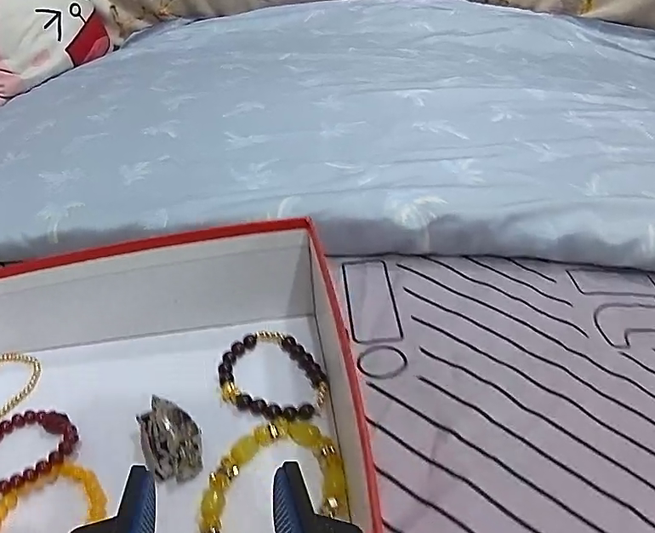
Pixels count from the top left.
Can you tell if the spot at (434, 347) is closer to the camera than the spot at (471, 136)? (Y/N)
Y
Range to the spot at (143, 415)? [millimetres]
237 mm
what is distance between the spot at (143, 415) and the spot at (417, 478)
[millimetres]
134 mm
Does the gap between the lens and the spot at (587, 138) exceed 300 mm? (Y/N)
Y
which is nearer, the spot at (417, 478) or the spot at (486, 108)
the spot at (417, 478)
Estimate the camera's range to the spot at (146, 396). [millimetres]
261 mm
